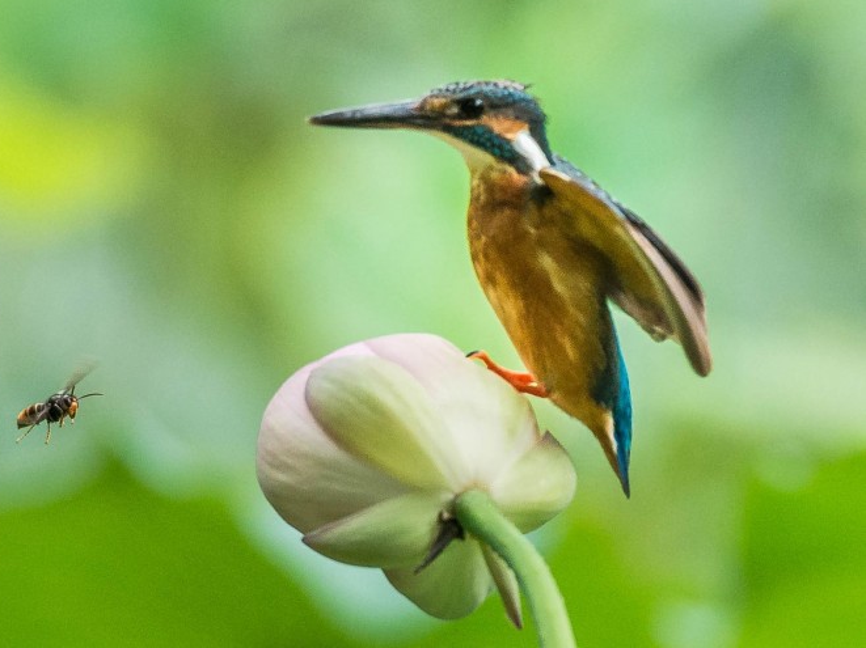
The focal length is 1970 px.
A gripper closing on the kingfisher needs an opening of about 5.9 cm.
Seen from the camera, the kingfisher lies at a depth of 54.4 cm.
